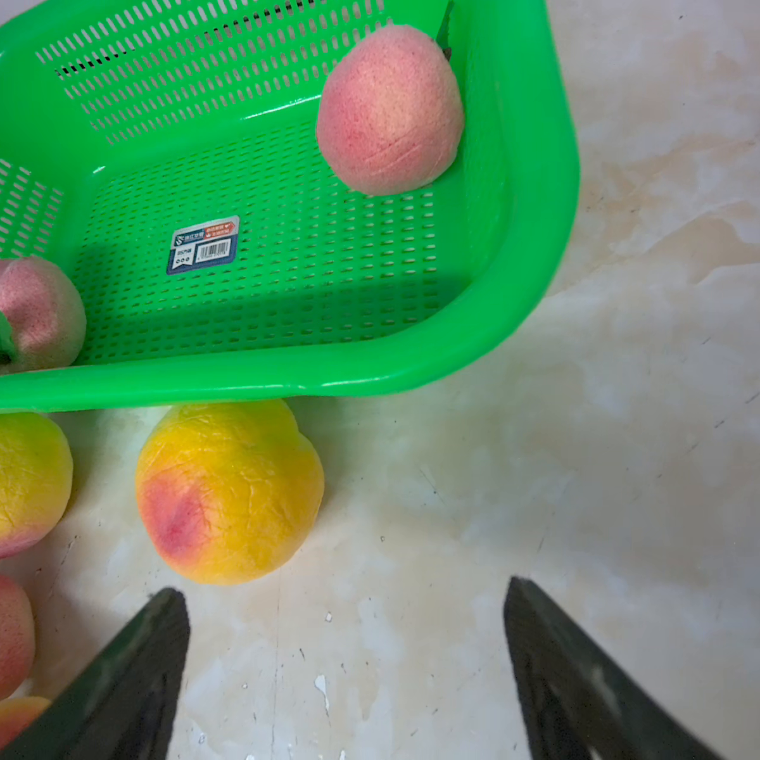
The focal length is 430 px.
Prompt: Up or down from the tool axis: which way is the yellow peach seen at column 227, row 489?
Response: down

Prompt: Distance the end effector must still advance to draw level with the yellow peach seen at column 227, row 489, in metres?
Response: 0.061 metres

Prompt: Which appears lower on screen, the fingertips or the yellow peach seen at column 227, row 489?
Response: the fingertips

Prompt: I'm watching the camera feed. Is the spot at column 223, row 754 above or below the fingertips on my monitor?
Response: below

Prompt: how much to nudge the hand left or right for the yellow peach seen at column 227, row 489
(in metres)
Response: left 0.045 metres

